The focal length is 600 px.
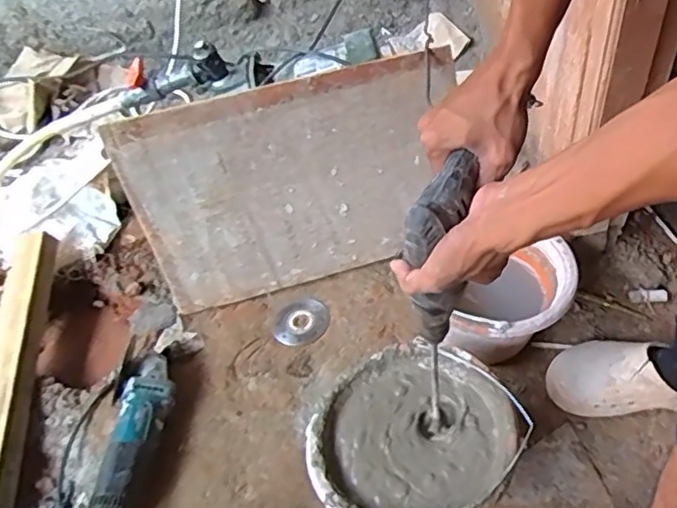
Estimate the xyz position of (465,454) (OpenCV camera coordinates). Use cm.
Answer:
(16.3, 25.1, 76.5)

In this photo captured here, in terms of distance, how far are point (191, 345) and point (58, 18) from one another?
91.2cm

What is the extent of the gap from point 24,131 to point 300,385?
905mm

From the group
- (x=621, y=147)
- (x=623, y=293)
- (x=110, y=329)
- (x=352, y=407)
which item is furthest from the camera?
(x=110, y=329)

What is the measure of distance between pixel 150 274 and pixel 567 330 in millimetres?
740

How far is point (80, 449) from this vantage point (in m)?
0.955

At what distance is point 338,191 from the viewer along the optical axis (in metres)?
1.024

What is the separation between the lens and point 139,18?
149.8cm

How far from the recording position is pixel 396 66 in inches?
36.86

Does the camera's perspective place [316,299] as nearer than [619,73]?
No

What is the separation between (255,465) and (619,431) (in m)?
0.533

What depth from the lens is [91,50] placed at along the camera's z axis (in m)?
1.530

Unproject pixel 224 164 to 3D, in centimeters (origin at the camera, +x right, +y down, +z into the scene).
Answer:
(-17.0, -14.3, 98.6)

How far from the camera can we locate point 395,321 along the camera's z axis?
3.360 ft

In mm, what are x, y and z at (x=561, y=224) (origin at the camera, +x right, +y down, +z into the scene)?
(151, -19, 389)

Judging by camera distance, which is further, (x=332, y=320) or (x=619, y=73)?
(x=332, y=320)

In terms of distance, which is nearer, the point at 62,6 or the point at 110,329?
the point at 110,329

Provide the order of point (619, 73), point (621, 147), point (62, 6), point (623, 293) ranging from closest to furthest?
point (621, 147) < point (619, 73) < point (623, 293) < point (62, 6)

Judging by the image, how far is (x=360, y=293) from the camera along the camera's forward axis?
42.20 inches

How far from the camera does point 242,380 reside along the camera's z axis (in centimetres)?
100.3

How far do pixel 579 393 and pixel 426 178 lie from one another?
430 millimetres

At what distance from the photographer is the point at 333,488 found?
2.453 ft

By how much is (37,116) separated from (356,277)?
0.829m
